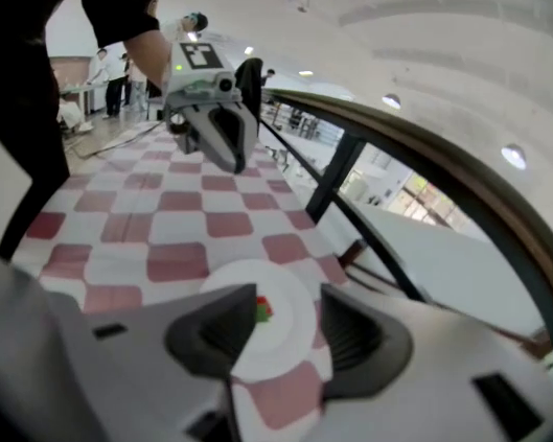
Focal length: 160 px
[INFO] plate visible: Yes.
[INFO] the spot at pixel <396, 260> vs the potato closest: No potato in view.
